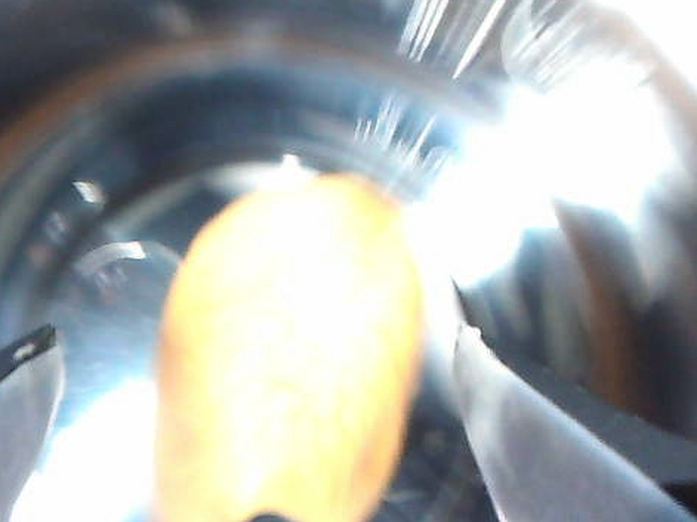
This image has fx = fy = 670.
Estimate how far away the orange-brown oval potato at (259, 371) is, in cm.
13.2
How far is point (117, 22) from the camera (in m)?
0.17
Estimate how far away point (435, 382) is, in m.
0.21
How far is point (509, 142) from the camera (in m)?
0.18
